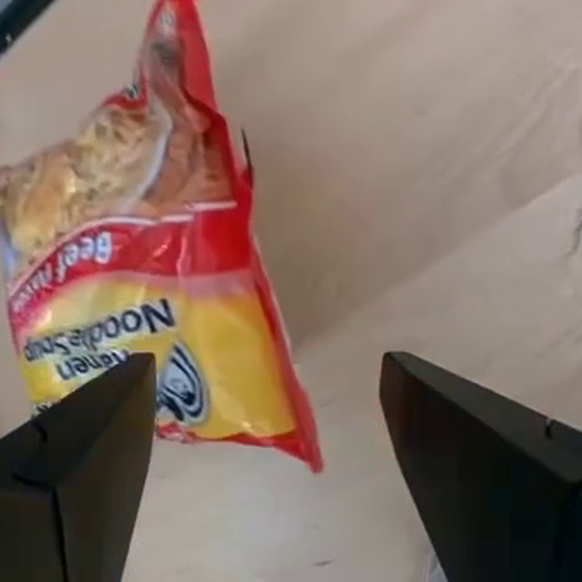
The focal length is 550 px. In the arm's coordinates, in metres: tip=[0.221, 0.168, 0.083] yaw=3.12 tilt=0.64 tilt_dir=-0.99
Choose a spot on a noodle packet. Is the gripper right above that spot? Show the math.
Noodle packet: pixel (136, 278)
Spot straight below the gripper: (291, 371)
Gap right in the picture: about -0.040 m
Gap up in the picture: about 0.023 m
Picture right, in the arm's axes = (cos(yaw), sin(yaw)) = (cos(3.12), sin(3.12)) = (-1.000, 0.022)
Picture up, in the arm's axes = (-sin(yaw), cos(yaw)) = (-0.022, -1.000)
Move = gap right * picture right + gap up * picture up = -0.040 * (-1.000, 0.022) + 0.023 * (-0.022, -1.000) = (0.039, -0.024) m
New position = tip + move = (0.221, 0.168) + (0.039, -0.024) = (0.260, 0.144) m
Distance to move = sqrt(0.039^2 + (-0.024)^2) = 0.046 m
Lined up (within 0.02 m)? 0.046 >= 0.02, so no
